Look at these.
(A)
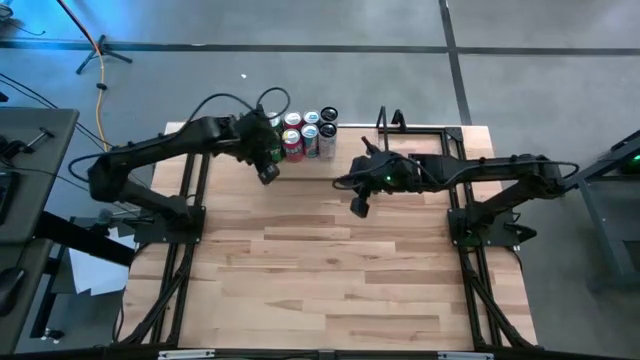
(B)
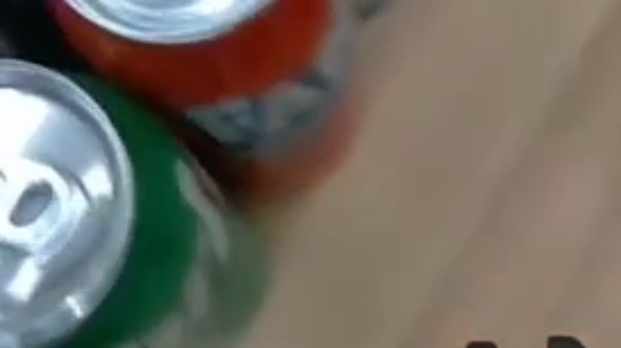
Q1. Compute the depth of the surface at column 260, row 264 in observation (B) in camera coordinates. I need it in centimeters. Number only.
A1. 26

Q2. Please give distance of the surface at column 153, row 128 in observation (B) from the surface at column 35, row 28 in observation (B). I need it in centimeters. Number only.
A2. 5

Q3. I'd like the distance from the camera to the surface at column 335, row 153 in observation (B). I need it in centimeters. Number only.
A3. 26

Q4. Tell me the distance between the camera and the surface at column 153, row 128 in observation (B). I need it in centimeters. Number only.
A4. 16

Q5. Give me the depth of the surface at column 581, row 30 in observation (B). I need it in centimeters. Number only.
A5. 27

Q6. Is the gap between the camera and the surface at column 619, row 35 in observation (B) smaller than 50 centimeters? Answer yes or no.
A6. Yes.

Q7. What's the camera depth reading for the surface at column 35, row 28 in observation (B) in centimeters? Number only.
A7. 19

